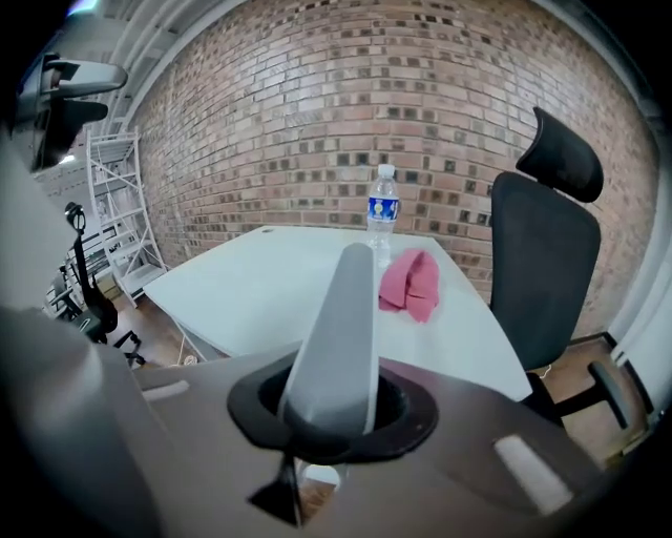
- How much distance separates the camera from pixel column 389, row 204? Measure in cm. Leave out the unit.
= 28.1
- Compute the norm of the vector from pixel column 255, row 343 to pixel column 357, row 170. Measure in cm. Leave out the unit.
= 61.0
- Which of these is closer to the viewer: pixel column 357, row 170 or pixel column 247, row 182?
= pixel column 357, row 170
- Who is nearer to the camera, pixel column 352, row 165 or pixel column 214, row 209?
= pixel column 352, row 165
